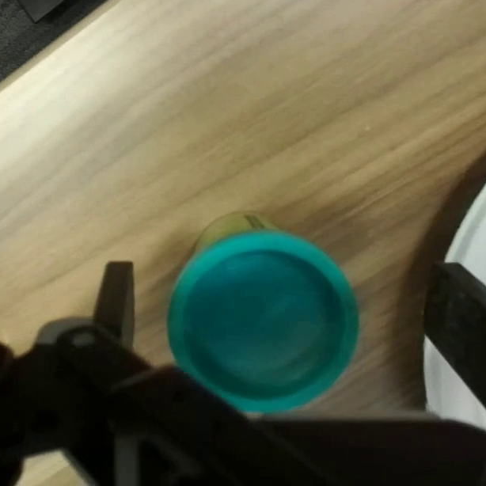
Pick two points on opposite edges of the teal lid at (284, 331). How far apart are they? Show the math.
True size ≈ 5.2 cm
Edge pixels: (180, 271), (346, 367)
Size in the image = √((346 - 180)² + (367 - 271)²) = 192 px
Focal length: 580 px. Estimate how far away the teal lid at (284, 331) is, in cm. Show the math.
Distance = focal length × true size / size in the image = 580 × 5.2 / 192 = 15.7 cm
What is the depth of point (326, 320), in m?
0.16
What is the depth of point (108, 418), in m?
0.10
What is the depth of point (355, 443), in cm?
9.0
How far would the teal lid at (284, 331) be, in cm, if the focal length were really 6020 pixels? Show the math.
Distance = focal length × true size / size in the image = 6020 × 5.2 / 192 = 163.0 cm
